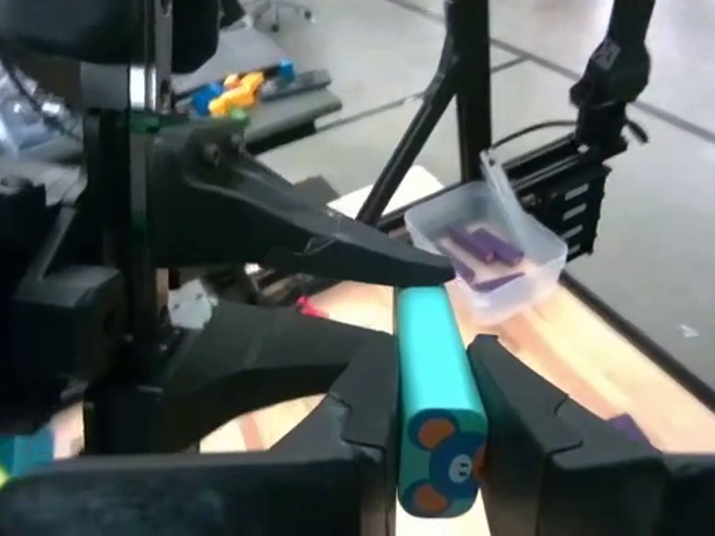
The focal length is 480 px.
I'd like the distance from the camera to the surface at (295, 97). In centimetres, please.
102 centimetres

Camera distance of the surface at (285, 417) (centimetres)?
52 centimetres

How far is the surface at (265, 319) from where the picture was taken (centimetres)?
16 centimetres

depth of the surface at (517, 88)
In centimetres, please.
277 centimetres

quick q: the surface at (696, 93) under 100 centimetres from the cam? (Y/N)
N

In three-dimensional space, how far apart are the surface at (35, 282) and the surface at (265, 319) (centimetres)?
6 centimetres

